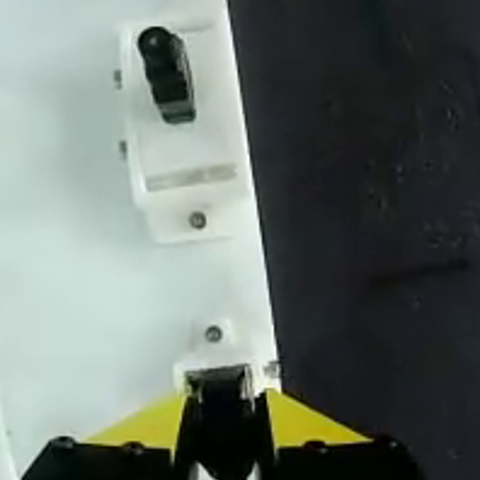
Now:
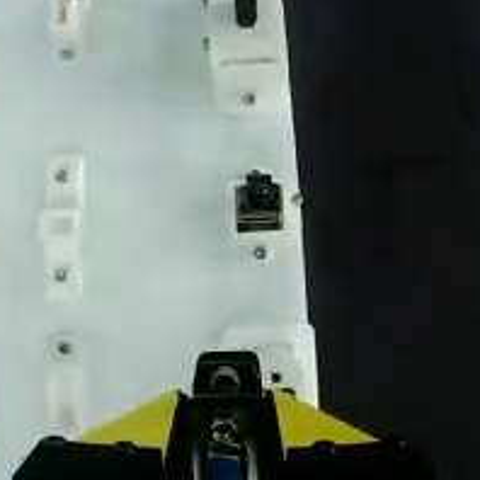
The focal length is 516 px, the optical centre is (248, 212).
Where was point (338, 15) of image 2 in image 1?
[319, 64]
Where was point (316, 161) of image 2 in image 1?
[298, 290]
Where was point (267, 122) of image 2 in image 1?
[227, 245]
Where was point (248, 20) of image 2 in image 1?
[181, 115]
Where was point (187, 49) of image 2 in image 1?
[100, 149]
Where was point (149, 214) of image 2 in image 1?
[79, 385]
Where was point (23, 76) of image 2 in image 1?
out of view
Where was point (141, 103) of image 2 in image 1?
[49, 230]
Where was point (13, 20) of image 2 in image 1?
out of view
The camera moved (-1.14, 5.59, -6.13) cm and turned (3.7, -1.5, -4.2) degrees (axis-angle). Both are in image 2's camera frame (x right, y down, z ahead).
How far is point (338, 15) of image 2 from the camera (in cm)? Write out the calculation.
In image 1: (319, 64)
Lens distortion: too large to triangulate
Depth ≈ 22.3 cm
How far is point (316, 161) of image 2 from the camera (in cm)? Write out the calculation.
In image 1: (298, 290)
Lens distortion: small
Without the rotation = (298, 290) rotated by (-3.7, 1.5, 4.2) degrees = (305, 329)
Parallax in y = 329 - 161 = 168 px
Pixels from centre = 329 - 212 = 117 px
Depth = (focal length * move down - pixels from centre * move ahead) / parallax = (516 * 5.59 - 117 * (-6.13)) / 168 = (2884.44 - (-717.21)) / 168 = 3601.65 / 168 = 21.4 cm
